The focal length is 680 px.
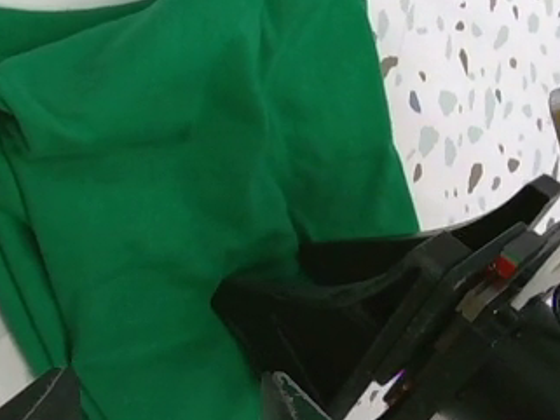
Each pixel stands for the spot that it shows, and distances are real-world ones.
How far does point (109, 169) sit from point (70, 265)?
0.123 feet

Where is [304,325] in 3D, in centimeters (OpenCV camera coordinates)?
(0.9, 4.4, 25.8)

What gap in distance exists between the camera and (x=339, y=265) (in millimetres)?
325

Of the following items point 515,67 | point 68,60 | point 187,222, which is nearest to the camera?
point 68,60

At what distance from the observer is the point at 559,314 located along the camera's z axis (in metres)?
0.247

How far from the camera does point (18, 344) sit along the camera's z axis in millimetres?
238

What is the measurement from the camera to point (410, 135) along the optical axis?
427 millimetres

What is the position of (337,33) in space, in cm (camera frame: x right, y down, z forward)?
(2.5, -7.9, 31.8)

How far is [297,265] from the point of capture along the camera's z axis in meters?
0.330

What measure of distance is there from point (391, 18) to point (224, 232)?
0.622 feet

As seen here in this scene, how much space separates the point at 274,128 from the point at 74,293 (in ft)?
0.373

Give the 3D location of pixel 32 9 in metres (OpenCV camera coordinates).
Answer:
(-0.088, -0.071, 0.240)

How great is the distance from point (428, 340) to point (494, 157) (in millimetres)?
310

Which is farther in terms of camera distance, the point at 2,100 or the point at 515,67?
the point at 515,67

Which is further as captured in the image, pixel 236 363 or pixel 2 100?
pixel 236 363

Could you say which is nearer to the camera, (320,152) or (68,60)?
(68,60)

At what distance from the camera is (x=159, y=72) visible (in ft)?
0.792

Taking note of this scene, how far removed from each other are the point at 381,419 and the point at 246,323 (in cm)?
6.6

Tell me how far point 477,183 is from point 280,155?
0.231 meters

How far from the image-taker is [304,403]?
0.390 ft

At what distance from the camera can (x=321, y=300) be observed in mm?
243

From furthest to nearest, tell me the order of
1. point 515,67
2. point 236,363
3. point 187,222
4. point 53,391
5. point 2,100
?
point 515,67 > point 236,363 > point 187,222 > point 2,100 > point 53,391

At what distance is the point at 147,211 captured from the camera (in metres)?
0.257
